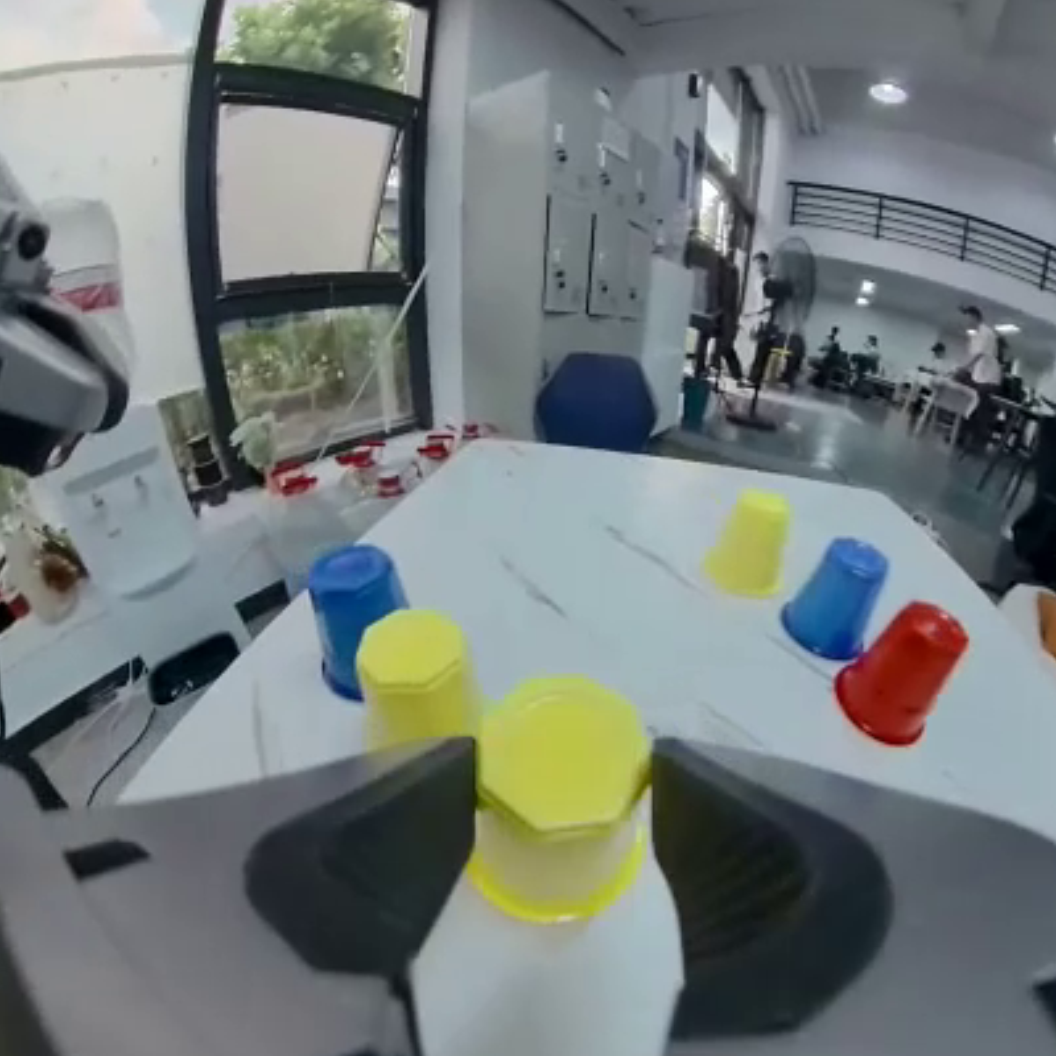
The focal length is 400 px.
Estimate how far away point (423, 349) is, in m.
1.740
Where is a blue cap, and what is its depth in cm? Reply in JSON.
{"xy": [830, 611], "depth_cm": 26.0}
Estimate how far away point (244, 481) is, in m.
1.288
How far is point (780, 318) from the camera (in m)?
2.523
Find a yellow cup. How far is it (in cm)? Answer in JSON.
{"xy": [743, 563], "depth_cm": 32.6}
